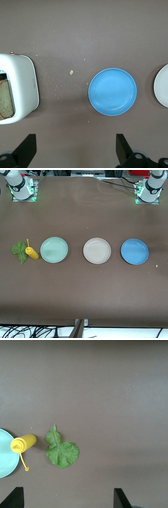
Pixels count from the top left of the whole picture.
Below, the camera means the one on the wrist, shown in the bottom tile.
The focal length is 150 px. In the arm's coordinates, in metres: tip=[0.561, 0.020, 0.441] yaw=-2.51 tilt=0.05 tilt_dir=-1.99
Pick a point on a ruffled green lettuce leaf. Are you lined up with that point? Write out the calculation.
Ruffled green lettuce leaf: at (60, 452)
Where the gripper would land: (72, 440)
Offset right in the image ~ -0.046 m
Offset up in the image ~ -0.042 m
Image right, in the arm's axes = (cos(yaw), sin(yaw)) = (cos(-2.51), sin(-2.51)) = (-0.807, -0.590)
Image up, in the arm's axes = (-sin(yaw), cos(yaw)) = (0.590, -0.807)
Move = offset right * image right + offset up * image up = -0.046 * (-0.807, -0.590) + (-0.042) * (0.590, -0.807) = (0.012, 0.061) m
New position = tip + move = (0.561, 0.020) + (0.012, 0.061) = (0.573, 0.081) m
Length of the move = sqrt(0.012**2 + 0.061**2) = 0.062 m
Lined up (within 0.02 m)? 0.062 >= 0.02, so no
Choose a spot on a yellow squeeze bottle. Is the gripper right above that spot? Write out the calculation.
Yellow squeeze bottle: at (24, 443)
Where the gripper would land: (72, 440)
Offset right in the image ~ -0.142 m
Offset up in the image ~ 0.012 m
Image right, in the arm's axes = (cos(yaw), sin(yaw)) = (cos(-2.51), sin(-2.51)) = (-0.807, -0.590)
Image up, in the arm's axes = (-sin(yaw), cos(yaw)) = (0.590, -0.807)
Move = offset right * image right + offset up * image up = -0.142 * (-0.807, -0.590) + 0.012 * (0.590, -0.807) = (0.122, 0.074) m
New position = tip + move = (0.561, 0.020) + (0.122, 0.074) = (0.683, 0.094) m
Length of the move = sqrt(0.122**2 + 0.074**2) = 0.143 m
Lined up (within 0.02 m)? 0.143 >= 0.02, so no
